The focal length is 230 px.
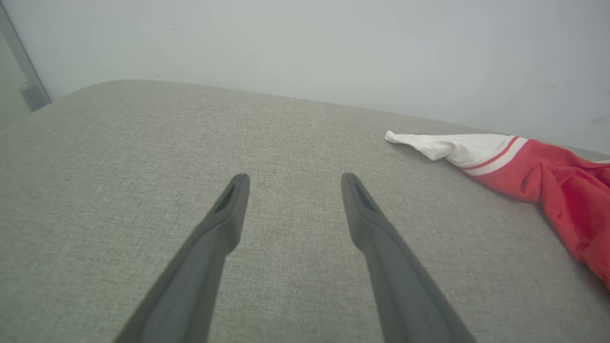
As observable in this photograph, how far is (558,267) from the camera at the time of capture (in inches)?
7.38

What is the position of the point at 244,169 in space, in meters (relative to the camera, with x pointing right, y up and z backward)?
(-0.057, -0.006, -0.229)

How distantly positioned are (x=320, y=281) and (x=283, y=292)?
0.086 feet

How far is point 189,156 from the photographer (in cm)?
23.5

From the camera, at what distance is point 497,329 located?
149mm

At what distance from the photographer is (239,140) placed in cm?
26.5

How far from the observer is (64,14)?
47.2 centimetres

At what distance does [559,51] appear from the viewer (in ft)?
1.529

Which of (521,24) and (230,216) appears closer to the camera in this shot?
(230,216)

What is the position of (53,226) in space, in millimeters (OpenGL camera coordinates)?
(-184, -46, -164)

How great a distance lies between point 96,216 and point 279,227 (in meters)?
0.140

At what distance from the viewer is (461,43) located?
0.472m

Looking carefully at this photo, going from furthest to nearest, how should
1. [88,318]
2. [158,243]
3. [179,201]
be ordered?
1. [179,201]
2. [158,243]
3. [88,318]

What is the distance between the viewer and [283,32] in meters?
0.479

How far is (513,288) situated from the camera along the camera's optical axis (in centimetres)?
17.0

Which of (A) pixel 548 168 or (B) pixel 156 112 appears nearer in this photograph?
(A) pixel 548 168

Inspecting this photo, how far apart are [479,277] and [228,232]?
0.197 meters

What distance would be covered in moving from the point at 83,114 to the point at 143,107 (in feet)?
0.224

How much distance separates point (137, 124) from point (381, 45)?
1.514 feet

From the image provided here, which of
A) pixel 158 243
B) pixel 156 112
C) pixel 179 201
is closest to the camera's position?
pixel 158 243

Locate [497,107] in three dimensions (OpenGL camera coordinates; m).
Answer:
(0.475, 0.137, -0.555)

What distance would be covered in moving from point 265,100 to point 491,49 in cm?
48.9
